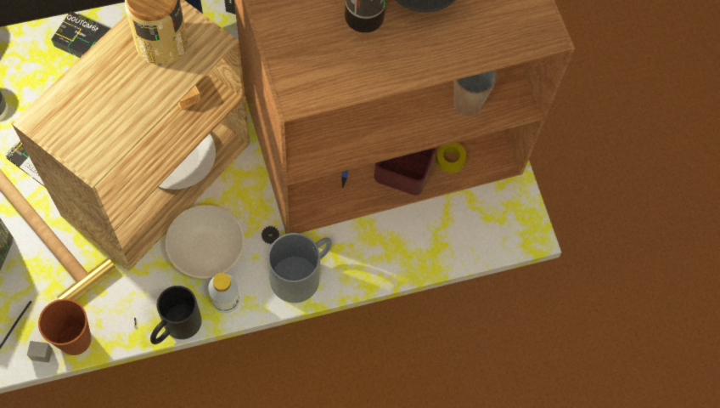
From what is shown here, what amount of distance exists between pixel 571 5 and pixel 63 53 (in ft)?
5.43

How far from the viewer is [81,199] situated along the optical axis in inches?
71.19

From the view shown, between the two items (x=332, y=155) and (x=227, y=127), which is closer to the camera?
(x=332, y=155)

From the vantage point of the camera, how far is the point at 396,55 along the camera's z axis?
5.549 ft

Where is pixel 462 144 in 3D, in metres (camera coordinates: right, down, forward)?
(0.194, -0.113, 2.146)

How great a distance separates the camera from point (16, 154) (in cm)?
209.4

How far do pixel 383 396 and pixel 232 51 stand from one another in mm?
1267

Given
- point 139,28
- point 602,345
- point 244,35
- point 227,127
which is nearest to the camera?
point 139,28

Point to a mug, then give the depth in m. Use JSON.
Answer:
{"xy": [177, 310], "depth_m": 1.998}

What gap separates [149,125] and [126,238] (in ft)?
1.25

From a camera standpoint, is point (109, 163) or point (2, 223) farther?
point (2, 223)

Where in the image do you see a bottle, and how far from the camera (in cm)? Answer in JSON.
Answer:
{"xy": [224, 292], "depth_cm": 192.8}

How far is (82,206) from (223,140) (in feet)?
1.21

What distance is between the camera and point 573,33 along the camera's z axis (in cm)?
326.6

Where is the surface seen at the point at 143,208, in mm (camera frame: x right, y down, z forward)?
(-395, 9, 2069)

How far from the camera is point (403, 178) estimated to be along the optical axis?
2.05 meters

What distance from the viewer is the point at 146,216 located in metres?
2.06

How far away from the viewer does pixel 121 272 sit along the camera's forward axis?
6.647 ft

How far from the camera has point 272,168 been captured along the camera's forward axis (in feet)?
6.49
